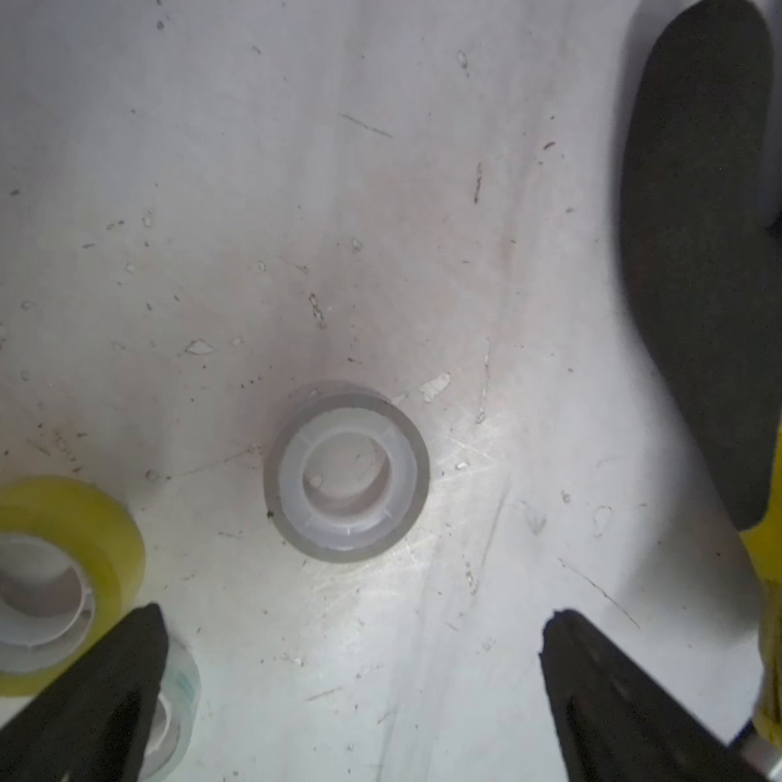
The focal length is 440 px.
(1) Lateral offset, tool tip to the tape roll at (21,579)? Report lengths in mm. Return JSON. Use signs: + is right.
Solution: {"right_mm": -95}
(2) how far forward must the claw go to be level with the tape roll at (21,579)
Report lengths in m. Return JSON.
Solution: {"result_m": 0.024}
